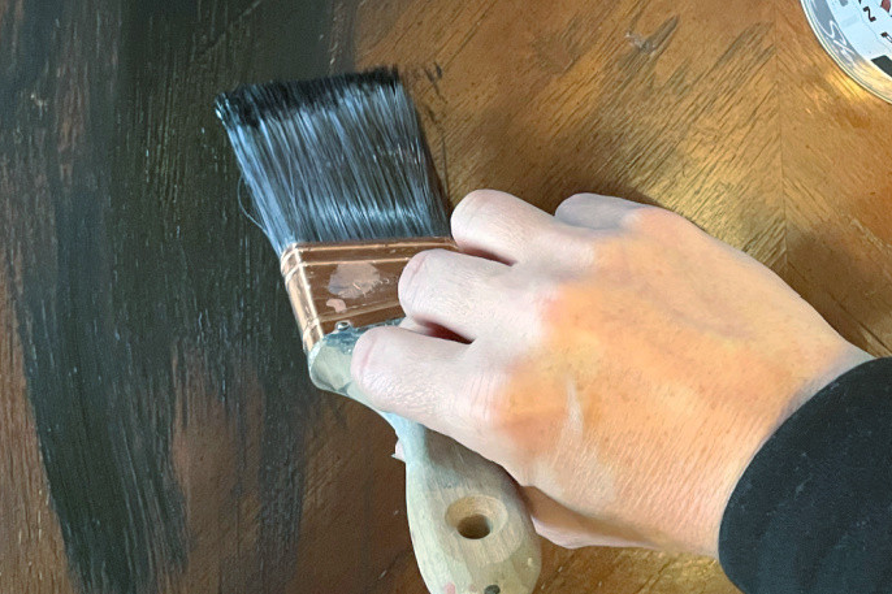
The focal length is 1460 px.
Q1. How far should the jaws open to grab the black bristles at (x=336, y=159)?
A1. 6.0 cm

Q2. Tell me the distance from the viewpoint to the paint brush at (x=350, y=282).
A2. 41.4 cm

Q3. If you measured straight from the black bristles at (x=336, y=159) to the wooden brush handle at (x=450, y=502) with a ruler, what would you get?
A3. 11.0 cm

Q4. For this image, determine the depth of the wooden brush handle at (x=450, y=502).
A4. 36.6 cm

